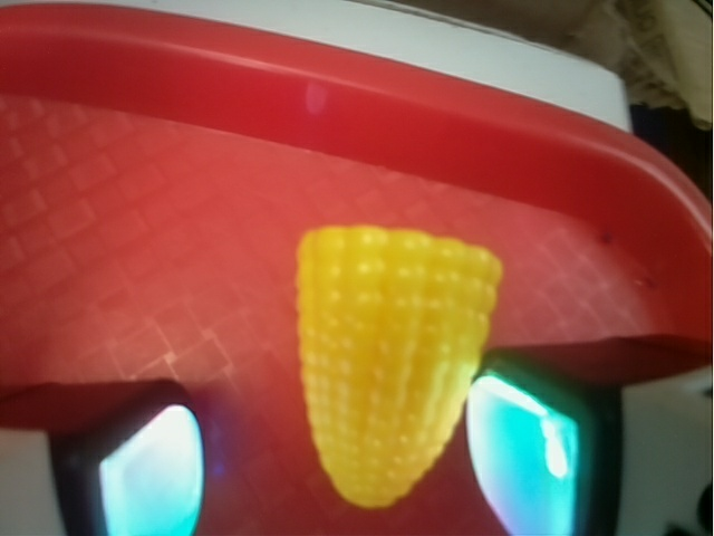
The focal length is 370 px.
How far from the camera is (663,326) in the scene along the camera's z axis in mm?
84

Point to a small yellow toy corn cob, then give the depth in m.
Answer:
(385, 357), 0.055 m

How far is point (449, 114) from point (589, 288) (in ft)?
0.17

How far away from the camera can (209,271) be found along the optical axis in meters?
0.07

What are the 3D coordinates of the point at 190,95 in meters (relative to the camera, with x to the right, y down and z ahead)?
(-0.031, -0.038, 0.076)

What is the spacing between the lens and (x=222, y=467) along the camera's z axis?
6.5 centimetres

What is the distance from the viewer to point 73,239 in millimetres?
72

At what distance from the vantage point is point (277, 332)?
7.2 cm

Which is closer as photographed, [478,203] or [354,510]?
[354,510]

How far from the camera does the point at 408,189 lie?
8.4 cm

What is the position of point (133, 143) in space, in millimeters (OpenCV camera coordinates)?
(-45, -29, 79)

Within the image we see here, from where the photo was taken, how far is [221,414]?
67mm

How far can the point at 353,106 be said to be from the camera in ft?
0.24

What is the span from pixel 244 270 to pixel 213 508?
0.04m

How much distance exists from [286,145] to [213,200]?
0.02 meters

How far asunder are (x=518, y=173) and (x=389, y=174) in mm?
29
